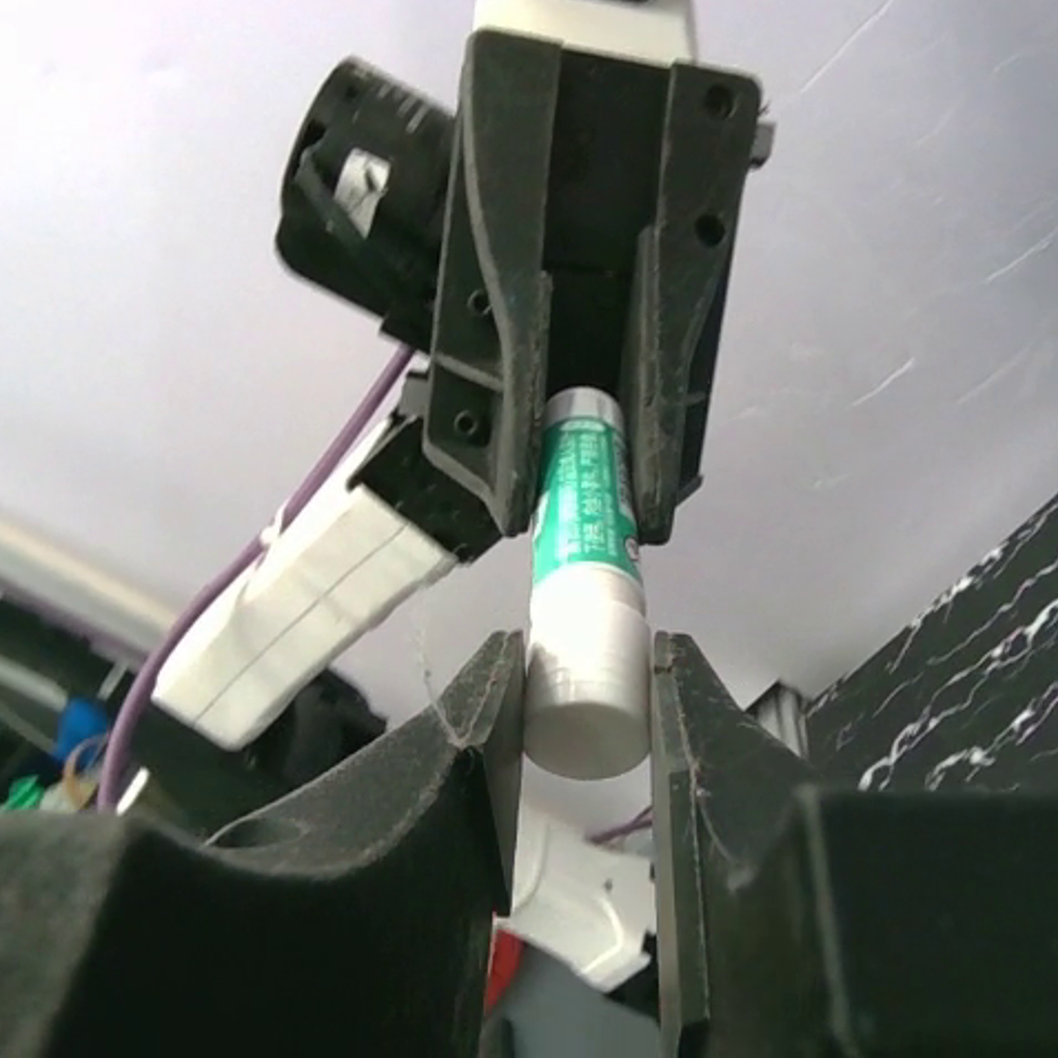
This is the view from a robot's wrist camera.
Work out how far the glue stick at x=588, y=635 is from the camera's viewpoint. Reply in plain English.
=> It's about 5.6 in away.
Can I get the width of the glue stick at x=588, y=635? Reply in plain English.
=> Close to 0.7 in.
